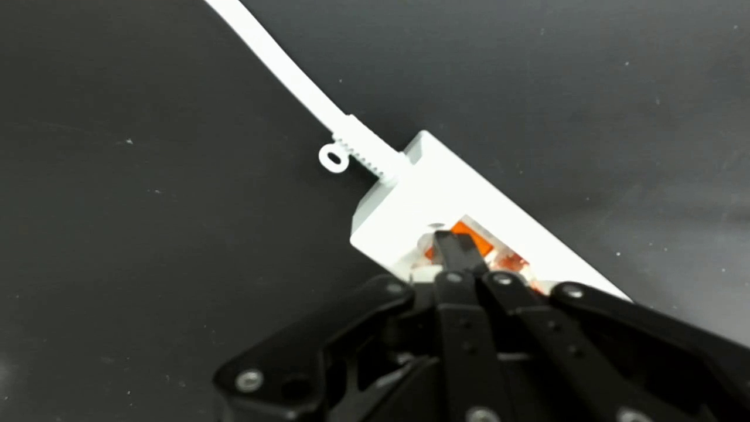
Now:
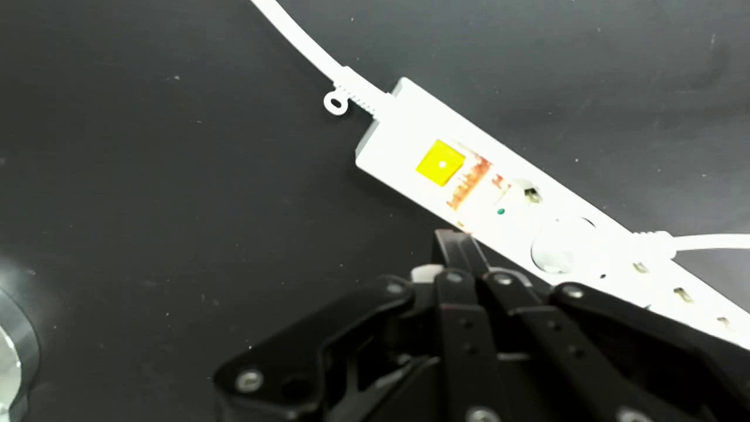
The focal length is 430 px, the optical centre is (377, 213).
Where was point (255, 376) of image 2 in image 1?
on the gripper
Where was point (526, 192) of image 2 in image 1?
hidden
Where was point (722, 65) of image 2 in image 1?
out of view
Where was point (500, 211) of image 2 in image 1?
hidden
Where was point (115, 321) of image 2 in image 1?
[66, 389]
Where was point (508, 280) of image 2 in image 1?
on the gripper
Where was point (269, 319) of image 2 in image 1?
hidden
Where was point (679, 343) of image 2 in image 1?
on the gripper
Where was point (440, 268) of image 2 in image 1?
on the gripper
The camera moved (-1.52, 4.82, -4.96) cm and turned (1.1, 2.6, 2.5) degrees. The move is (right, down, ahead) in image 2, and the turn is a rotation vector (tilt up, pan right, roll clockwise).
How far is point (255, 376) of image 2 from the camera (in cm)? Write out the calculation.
In image 1: it moves with the camera, so can't triangulate
Estimated depth ≈ 8.6 cm
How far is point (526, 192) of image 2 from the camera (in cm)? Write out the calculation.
In image 1: hidden, so can't triangulate
Estimated depth ≈ 24.1 cm
